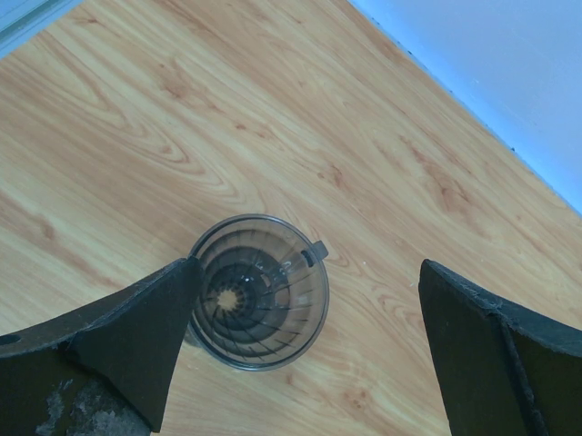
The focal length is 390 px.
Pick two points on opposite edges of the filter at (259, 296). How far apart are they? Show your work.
Physical size ~ 10.5 cm
Edge pixels: (259, 214), (259, 370)
Apparent size = 370 - 214 = 156 px
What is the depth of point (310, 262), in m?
0.297
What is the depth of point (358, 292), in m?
0.399
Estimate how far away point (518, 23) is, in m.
0.480
